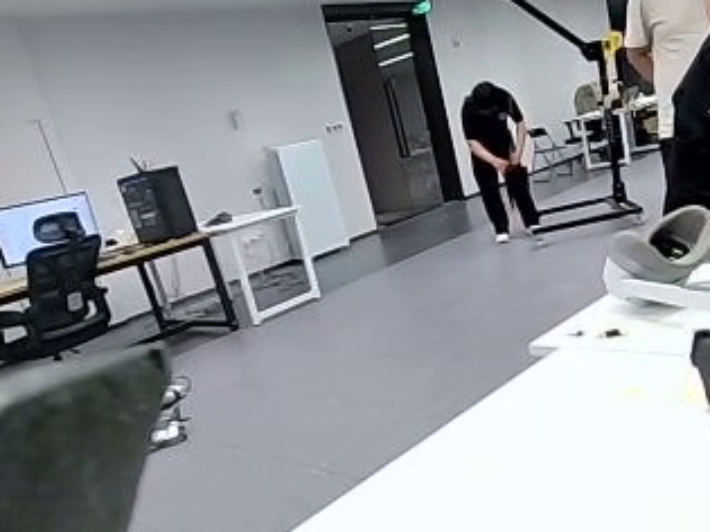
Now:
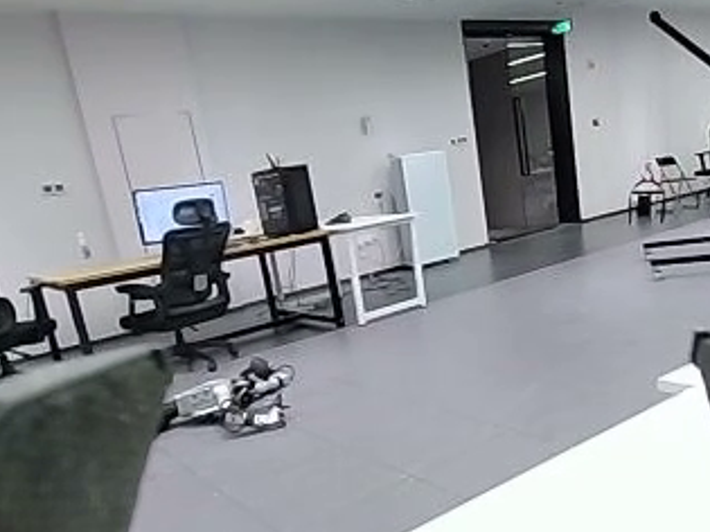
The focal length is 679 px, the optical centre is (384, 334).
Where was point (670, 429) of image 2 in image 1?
[539, 396]
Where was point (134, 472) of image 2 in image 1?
on the gripper
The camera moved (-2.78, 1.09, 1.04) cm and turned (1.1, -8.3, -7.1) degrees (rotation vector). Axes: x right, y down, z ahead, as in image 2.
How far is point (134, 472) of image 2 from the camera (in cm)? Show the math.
Same point in image 1: it moves with the camera, so can't triangulate
Depth by eye: about 8.6 cm
